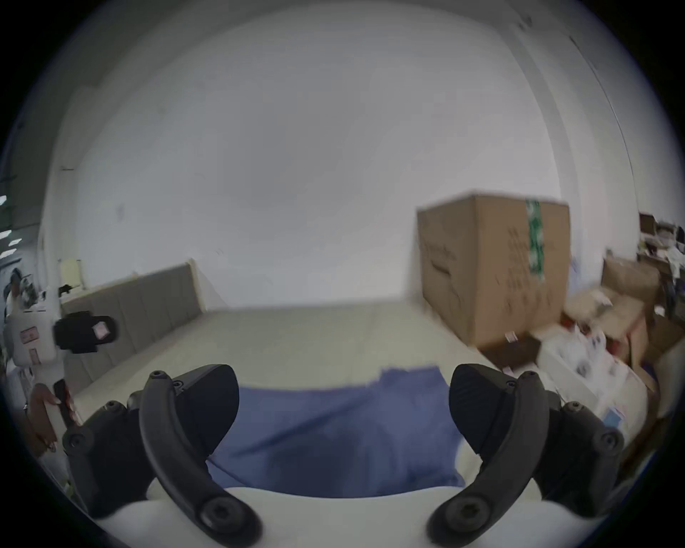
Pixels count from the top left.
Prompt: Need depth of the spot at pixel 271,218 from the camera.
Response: ~44.4 inches

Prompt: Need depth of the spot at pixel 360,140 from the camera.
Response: ~39.5 inches

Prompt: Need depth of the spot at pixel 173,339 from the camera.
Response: ~30.5 inches

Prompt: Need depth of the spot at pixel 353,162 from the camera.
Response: ~40.8 inches

